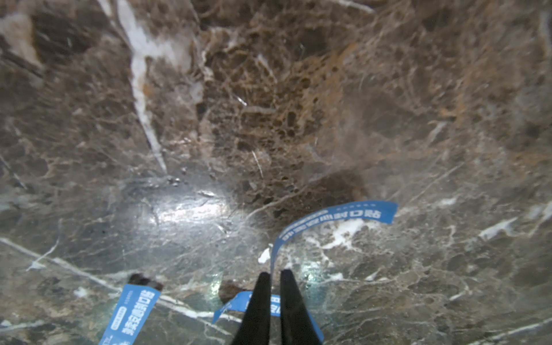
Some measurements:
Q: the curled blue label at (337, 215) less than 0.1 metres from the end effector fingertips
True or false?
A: True
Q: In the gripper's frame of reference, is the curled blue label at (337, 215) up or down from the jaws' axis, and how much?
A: Up 0.023 metres
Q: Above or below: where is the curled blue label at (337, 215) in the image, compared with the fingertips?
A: Above
